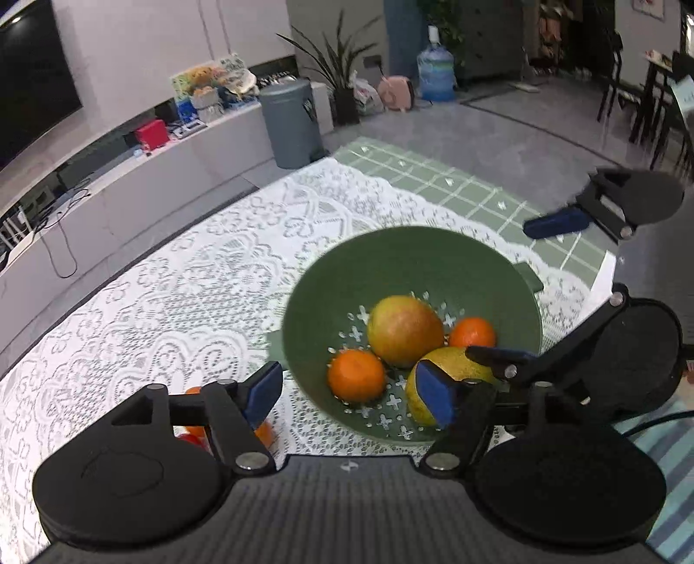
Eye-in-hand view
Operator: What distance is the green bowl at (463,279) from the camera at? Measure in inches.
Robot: 11.6 in
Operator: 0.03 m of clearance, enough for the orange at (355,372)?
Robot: No
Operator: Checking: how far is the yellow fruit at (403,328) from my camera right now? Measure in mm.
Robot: 251 mm
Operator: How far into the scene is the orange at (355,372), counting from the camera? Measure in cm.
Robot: 24.8 cm
